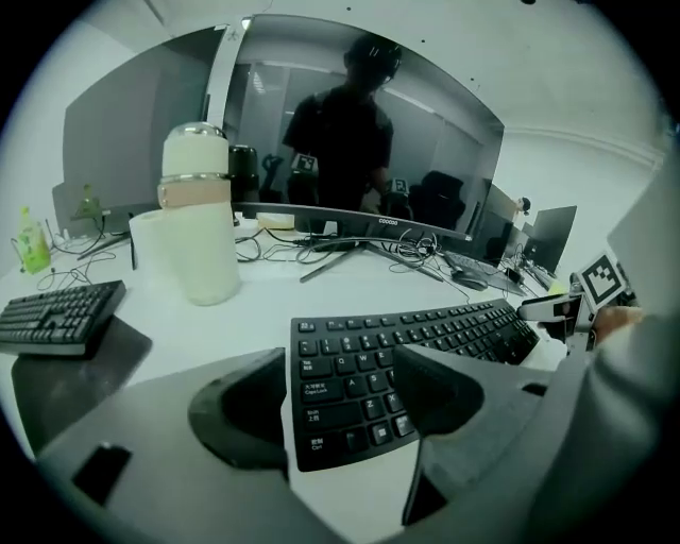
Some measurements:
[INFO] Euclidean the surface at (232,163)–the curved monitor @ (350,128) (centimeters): 20
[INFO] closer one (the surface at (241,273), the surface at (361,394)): surface at (361,394)
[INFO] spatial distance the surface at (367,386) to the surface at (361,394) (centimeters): 1
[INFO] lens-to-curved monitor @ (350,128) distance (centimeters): 21
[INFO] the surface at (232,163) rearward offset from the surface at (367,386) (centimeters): 8
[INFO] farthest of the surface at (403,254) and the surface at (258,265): surface at (403,254)
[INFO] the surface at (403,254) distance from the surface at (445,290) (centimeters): 19
